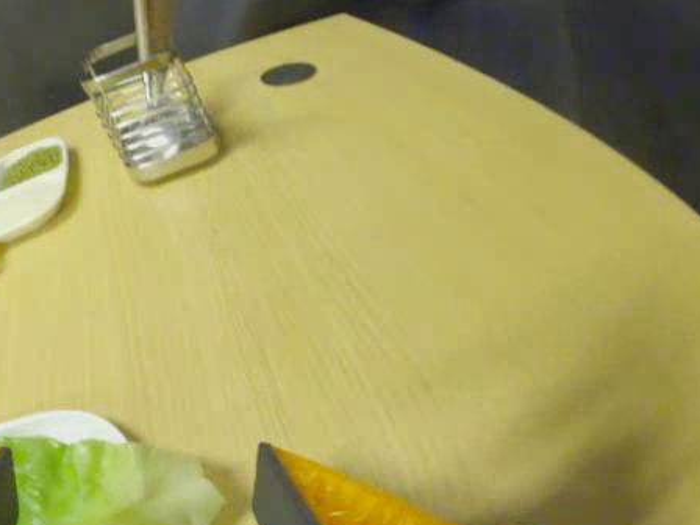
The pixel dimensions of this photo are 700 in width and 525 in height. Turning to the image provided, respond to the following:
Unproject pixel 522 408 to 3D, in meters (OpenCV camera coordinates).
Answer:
(0.071, 0.061, 0.183)

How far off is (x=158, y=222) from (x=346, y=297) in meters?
0.15

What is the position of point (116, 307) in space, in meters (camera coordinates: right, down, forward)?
(-0.126, 0.029, 0.257)

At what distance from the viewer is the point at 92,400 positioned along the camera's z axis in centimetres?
20.9

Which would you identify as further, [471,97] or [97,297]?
[471,97]

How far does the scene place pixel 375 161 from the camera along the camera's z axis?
12.68 inches

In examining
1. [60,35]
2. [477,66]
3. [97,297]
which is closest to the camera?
[97,297]

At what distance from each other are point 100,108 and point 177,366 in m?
0.24

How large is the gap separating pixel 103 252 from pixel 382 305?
0.18 metres

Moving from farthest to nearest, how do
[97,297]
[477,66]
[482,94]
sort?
[477,66] → [482,94] → [97,297]

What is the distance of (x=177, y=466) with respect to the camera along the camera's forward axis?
17.1 cm

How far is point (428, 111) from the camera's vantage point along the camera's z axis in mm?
358

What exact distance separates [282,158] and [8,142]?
39.4 centimetres

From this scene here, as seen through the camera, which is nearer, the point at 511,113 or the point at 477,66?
the point at 511,113

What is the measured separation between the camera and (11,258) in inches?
12.16

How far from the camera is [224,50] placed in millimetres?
576

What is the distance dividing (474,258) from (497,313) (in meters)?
0.04

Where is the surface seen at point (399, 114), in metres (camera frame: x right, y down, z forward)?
(0.042, -0.119, 0.360)

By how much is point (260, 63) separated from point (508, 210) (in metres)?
0.36

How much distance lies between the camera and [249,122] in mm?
396

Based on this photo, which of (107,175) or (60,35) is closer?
(107,175)

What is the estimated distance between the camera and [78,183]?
1.221 feet

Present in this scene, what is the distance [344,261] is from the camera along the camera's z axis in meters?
0.26
